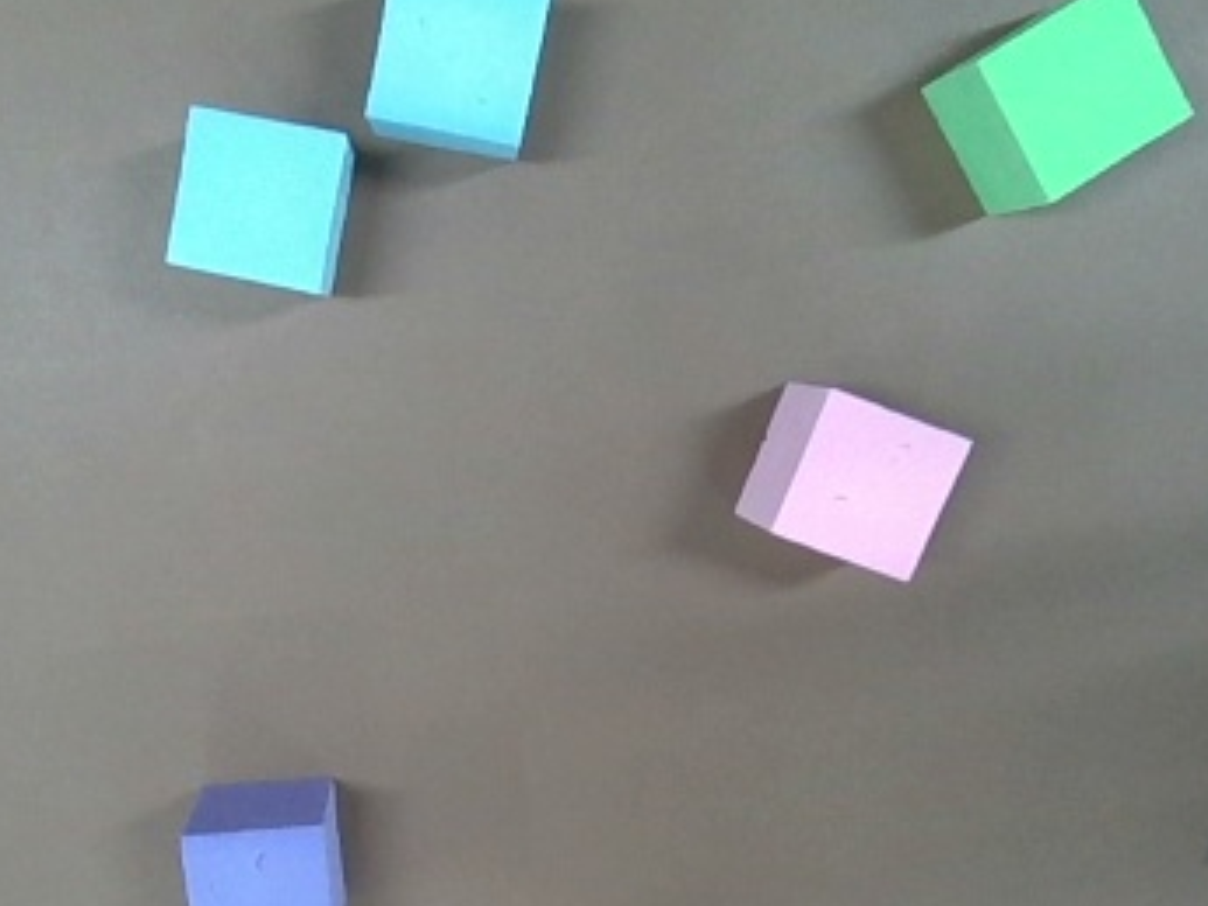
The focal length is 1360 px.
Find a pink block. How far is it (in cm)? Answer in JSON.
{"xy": [852, 477], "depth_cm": 52.4}
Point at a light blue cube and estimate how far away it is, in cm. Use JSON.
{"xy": [463, 22], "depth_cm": 49.6}
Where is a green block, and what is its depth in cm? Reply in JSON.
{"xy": [1073, 92], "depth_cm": 49.5}
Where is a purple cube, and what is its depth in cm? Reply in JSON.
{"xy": [260, 851], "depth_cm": 56.5}
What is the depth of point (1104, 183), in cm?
56.1
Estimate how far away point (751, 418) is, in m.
0.583
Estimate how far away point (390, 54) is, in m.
0.500
